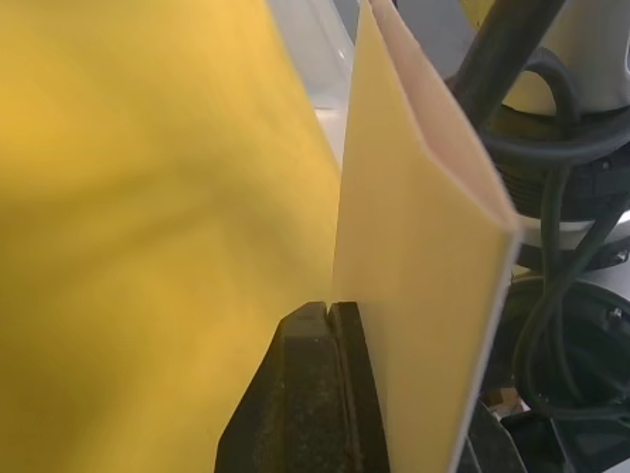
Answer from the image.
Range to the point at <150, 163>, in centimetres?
Seen from the camera, the point at <150, 163> lies at a depth of 20.7 centimetres.
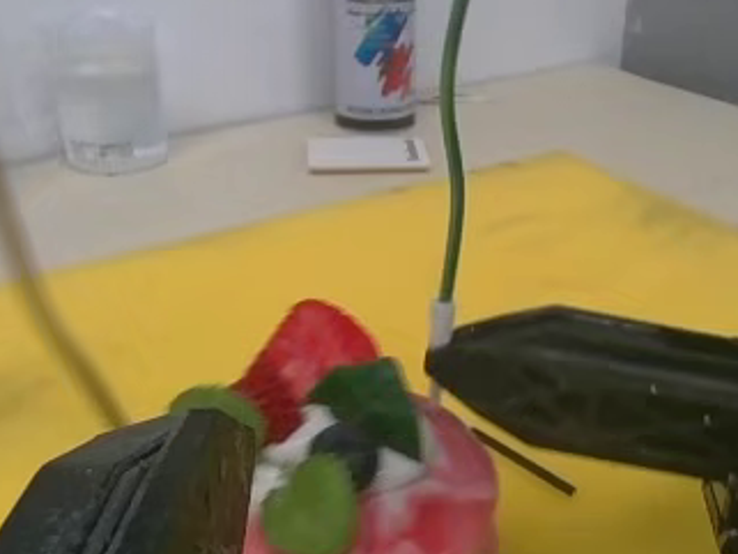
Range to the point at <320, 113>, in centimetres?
Seen from the camera, the point at <320, 113> lies at a depth of 71.6 centimetres.
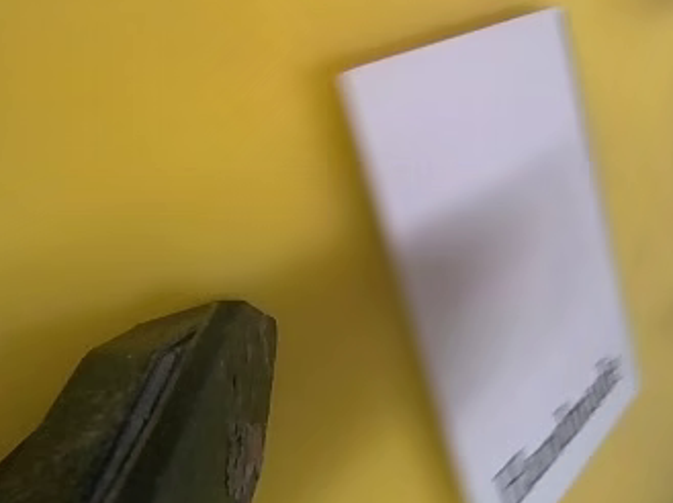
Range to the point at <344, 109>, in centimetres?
Seen from the camera, the point at <344, 109> lies at a depth of 10.9 centimetres.
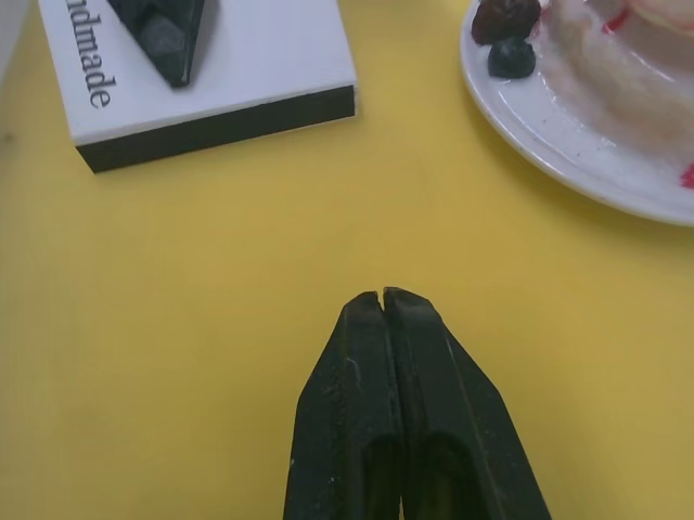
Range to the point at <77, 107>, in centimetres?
Seen from the camera, the point at <77, 107> lies at a depth of 11.6 centimetres.
